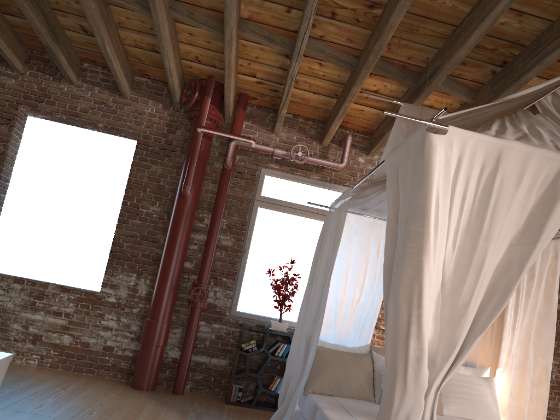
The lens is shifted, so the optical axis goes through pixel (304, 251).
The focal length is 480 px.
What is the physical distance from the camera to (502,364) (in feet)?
14.7

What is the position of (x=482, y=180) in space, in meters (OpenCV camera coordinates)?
(0.83, -0.33, 2.25)

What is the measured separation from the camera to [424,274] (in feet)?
6.92

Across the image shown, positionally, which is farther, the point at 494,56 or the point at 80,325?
the point at 80,325

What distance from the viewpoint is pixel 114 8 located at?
14.2ft

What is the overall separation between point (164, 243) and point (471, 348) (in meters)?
3.82

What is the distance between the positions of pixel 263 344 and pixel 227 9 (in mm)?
3258

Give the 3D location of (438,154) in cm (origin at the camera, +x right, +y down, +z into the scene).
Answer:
(61, -44, 218)

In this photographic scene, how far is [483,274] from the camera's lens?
7.14ft

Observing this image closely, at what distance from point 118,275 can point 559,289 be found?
210 inches

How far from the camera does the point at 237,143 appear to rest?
207 inches

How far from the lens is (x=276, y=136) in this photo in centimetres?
573

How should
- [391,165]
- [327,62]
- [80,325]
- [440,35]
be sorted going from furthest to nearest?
[80,325], [327,62], [440,35], [391,165]

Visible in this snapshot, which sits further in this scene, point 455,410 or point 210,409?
point 210,409

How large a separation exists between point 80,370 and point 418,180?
4433 millimetres

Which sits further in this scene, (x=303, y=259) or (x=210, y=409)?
(x=303, y=259)

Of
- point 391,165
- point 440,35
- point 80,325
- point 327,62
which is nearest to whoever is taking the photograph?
point 391,165

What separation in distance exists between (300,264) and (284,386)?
5.97ft

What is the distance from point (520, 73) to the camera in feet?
12.5

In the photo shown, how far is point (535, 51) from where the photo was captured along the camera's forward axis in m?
3.66

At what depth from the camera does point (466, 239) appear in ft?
7.34

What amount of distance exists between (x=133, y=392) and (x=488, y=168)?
402cm

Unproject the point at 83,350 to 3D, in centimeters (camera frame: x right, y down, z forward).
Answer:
(-237, 106, 520)
